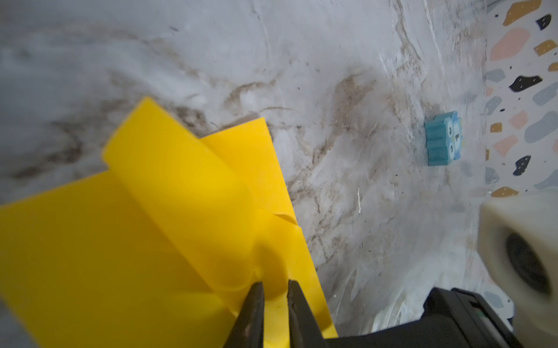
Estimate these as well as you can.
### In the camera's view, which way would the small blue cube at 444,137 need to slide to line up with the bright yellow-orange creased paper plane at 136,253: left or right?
left

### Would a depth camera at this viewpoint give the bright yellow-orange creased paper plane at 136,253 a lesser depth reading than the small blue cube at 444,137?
yes

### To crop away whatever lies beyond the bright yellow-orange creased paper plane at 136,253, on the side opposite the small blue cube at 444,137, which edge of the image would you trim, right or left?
left

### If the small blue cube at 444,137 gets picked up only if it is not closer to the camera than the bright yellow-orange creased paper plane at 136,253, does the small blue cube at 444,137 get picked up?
yes

